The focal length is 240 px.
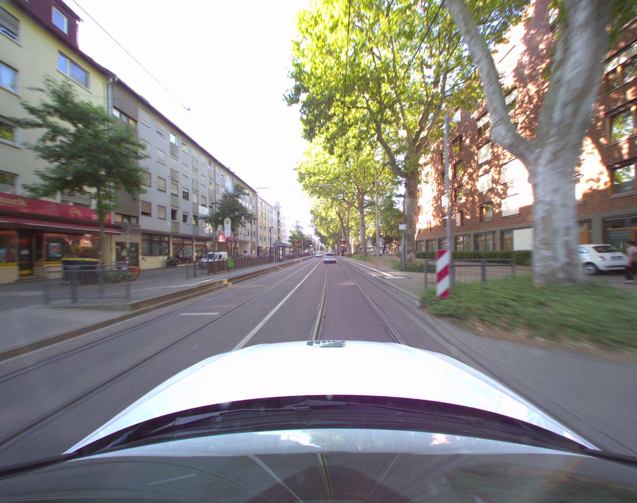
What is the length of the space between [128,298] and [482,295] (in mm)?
8735

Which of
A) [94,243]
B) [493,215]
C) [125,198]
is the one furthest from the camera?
[493,215]

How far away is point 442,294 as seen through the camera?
16.7 ft

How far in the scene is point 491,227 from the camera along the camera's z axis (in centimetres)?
2383

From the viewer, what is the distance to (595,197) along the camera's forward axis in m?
14.6

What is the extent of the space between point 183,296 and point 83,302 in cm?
231

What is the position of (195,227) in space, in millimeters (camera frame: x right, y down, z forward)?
(-15819, -2730, 29659)

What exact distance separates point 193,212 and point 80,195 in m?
15.7

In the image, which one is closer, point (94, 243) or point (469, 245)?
point (94, 243)

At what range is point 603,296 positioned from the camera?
4563 millimetres

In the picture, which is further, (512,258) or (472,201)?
(472,201)

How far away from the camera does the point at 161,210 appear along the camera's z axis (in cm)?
2379

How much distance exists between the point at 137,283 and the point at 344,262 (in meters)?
22.3

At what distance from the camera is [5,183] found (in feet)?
43.5

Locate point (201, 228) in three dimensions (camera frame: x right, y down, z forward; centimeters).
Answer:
(-1583, -283, 3117)

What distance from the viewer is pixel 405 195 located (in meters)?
16.3

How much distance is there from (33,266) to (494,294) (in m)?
24.9

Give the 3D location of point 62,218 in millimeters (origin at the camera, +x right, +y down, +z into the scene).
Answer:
(-15338, -1857, 14055)

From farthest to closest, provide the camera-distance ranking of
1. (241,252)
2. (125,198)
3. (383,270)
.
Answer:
(241,252) → (125,198) → (383,270)

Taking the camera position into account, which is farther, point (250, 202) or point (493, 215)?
point (250, 202)

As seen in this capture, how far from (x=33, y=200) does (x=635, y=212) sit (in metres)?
32.1

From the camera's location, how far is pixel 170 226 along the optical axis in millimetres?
25001

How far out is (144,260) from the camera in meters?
21.4
